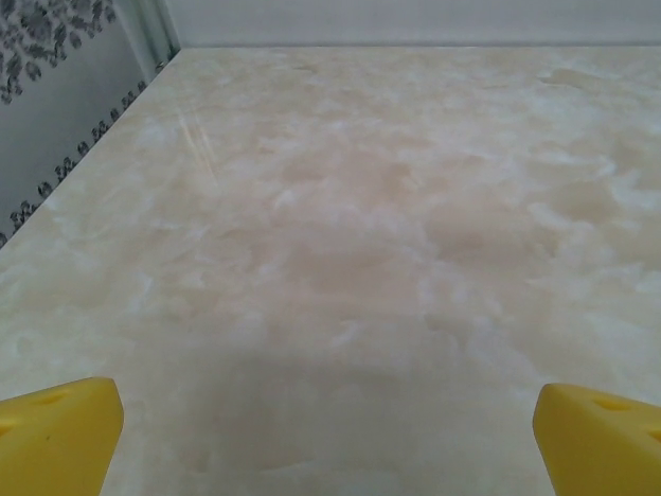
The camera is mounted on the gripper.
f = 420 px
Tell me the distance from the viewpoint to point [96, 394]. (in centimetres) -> 8.5 cm
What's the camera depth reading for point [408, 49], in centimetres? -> 38.9 cm
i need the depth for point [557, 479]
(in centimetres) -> 8.7 cm
